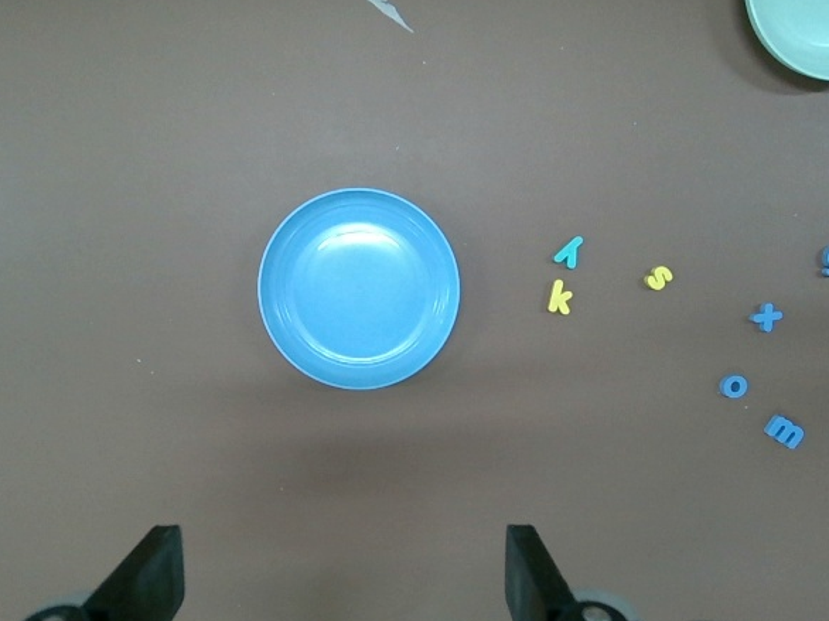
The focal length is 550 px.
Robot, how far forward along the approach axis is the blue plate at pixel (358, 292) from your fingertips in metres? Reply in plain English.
The gripper's remaining advance to be level with the blue plate at pixel (358, 292) is 0.398 meters.
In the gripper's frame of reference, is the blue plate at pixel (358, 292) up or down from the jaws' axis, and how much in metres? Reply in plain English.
To bring the jaws onto the blue plate at pixel (358, 292) vertically in the wrist view, the gripper should travel 0.066 meters up.
